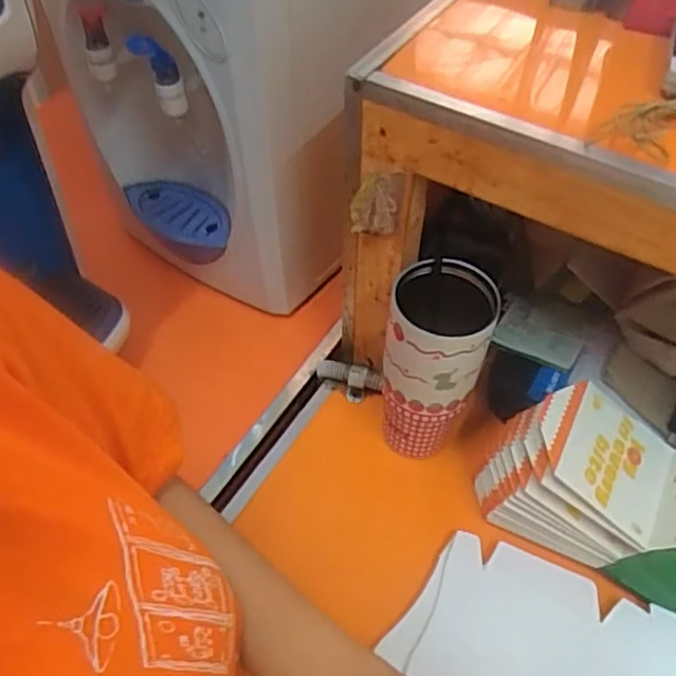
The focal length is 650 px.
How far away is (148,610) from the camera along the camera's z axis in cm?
25.9

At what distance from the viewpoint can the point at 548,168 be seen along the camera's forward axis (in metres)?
0.460

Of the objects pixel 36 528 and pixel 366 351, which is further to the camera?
pixel 366 351

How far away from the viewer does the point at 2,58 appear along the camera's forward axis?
46.5cm

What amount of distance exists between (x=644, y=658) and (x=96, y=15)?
0.761 metres

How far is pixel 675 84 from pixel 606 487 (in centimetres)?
32.1

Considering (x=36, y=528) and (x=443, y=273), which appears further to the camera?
(x=443, y=273)

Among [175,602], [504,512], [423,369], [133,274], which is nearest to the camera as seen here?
[175,602]

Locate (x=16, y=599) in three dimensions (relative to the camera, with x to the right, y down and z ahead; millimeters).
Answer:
(-110, 90, 220)

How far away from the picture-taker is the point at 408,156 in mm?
514

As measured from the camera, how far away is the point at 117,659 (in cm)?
24.2

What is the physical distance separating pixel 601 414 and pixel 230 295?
47.4cm

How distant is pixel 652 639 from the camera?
1.840ft

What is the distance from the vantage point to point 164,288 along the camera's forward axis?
840mm

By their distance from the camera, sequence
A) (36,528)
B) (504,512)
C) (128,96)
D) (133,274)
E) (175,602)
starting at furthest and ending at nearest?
1. (133,274)
2. (128,96)
3. (504,512)
4. (175,602)
5. (36,528)

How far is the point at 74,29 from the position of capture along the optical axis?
62.6 centimetres

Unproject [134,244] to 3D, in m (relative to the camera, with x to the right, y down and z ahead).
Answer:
(-0.257, -0.117, 0.825)

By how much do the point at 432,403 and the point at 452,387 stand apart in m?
0.029

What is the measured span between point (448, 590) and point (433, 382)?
200mm

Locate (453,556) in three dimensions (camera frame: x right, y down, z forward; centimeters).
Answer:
(10.8, 20.6, 60.1)

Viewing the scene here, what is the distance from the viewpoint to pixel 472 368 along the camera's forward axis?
55.5 cm

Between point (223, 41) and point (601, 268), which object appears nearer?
point (223, 41)

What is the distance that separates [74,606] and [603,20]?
0.670m
